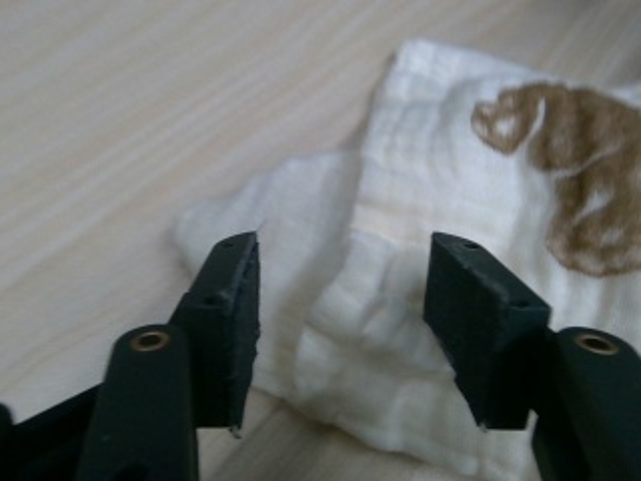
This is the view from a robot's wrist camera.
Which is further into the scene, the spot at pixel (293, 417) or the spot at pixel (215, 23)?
The spot at pixel (215, 23)
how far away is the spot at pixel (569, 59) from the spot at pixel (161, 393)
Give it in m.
0.206 meters
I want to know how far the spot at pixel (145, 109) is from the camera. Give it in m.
0.157 meters
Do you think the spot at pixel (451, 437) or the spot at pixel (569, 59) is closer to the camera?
The spot at pixel (451, 437)
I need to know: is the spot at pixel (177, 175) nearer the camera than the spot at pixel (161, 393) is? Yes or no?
No
